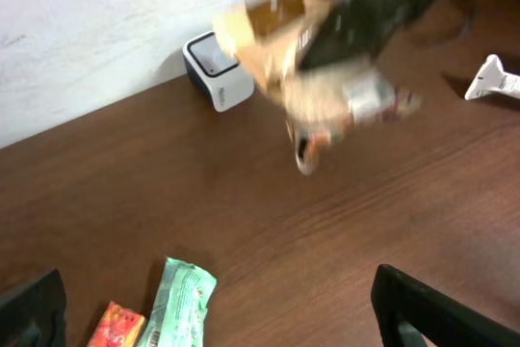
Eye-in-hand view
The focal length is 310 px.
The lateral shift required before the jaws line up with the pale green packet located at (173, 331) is 5.1 cm to the left.
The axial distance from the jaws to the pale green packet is 16.3 cm.
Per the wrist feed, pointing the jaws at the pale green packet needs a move down.
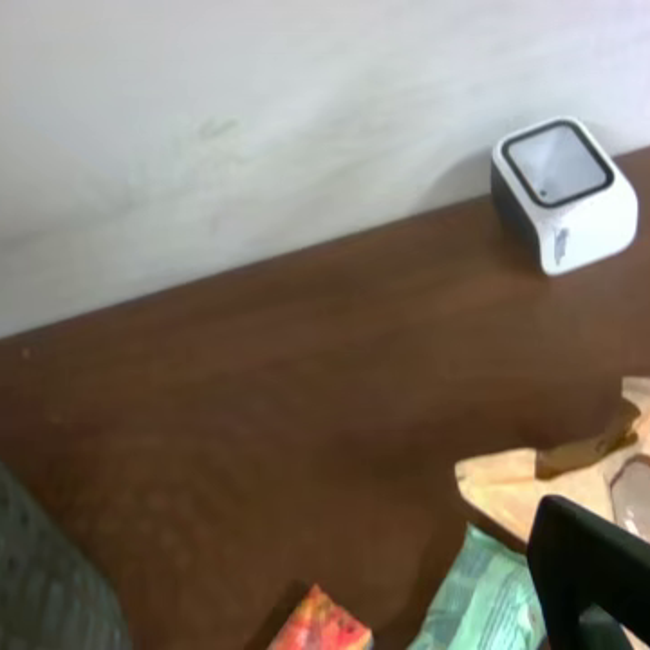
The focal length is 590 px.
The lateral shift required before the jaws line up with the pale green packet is 14.3 cm to the right.
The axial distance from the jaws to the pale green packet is 16.7 cm.
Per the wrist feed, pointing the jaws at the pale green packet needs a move down.
